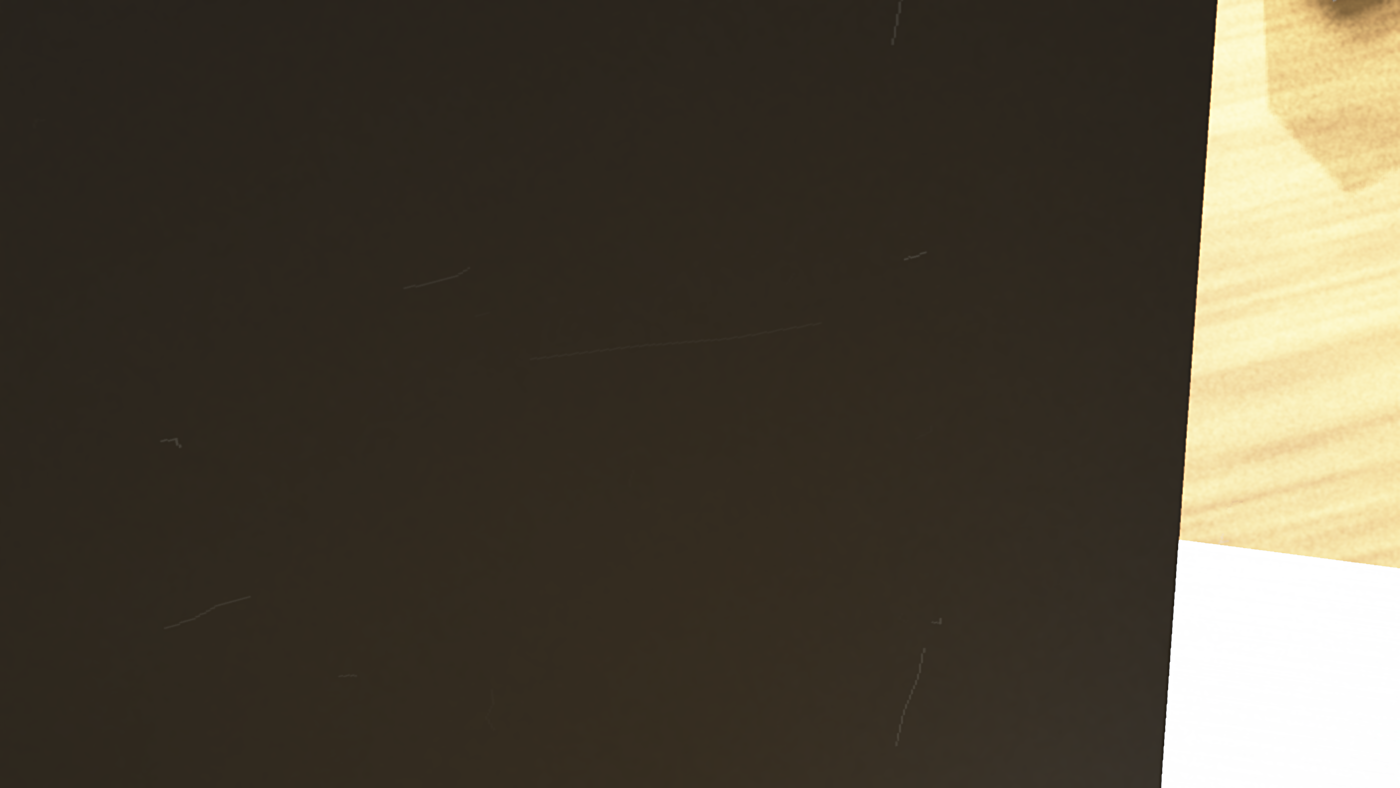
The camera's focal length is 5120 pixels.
What's the distance to the surface at (707, 489) from the camera position? Report lengths in centimetres.
Answer:
65.8
Of the two, the surface at (161, 68) and the surface at (189, 689), which is closest to the camera?
Answer:
surface at (161, 68)
Estimate depth: the surface at (1187, 686). Report lengths in centimetres.
Answer:
95.9
So how far away from us is the surface at (818, 588) in this picture? Report lengths in centimetres.
Answer:
68.3
Measure the surface at (1187, 686) to the surface at (161, 68), straight line. Report lengths in centimetres.
Answer:
43.2
For the surface at (27, 229) and the surface at (563, 785), whose distance to the camera is larger?
Answer:
surface at (563, 785)
